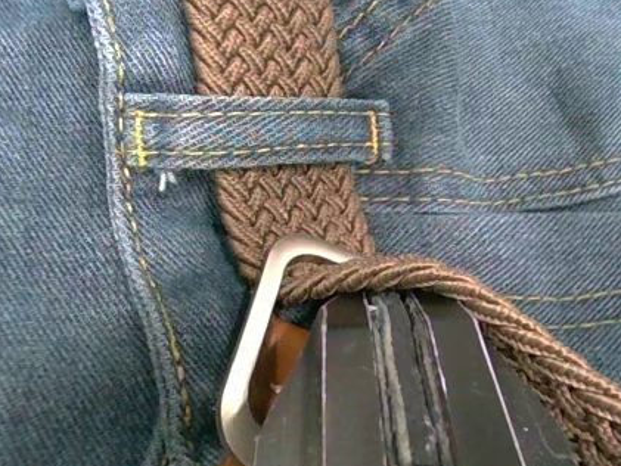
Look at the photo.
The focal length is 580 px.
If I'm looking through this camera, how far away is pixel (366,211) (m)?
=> roughly 0.108 m
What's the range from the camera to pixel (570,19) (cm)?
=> roughly 13.1 cm
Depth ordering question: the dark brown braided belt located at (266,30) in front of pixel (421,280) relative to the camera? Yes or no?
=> no
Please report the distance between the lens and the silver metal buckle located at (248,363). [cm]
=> roughly 8.0 cm
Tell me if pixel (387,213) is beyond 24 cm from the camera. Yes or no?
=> no
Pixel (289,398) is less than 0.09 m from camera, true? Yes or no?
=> yes
